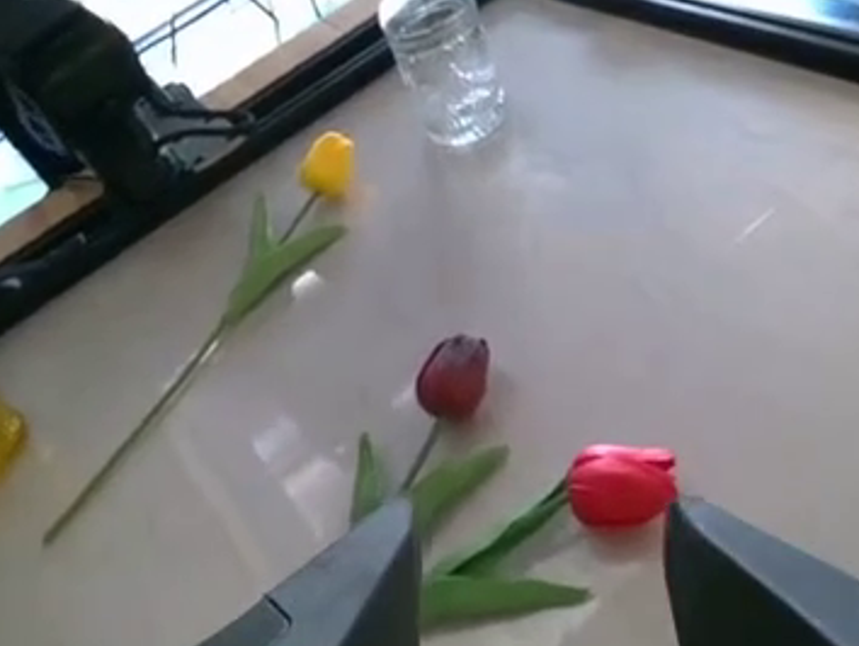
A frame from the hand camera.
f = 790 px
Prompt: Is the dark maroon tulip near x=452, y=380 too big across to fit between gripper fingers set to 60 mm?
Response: nope

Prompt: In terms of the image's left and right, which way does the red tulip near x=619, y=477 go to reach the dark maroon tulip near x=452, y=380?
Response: left

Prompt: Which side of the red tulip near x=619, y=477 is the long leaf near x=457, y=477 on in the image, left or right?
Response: left

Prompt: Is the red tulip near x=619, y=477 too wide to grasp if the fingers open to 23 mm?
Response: yep

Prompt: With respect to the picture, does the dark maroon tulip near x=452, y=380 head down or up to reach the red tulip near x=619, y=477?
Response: down

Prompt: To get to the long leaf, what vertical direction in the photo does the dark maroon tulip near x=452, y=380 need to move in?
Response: down

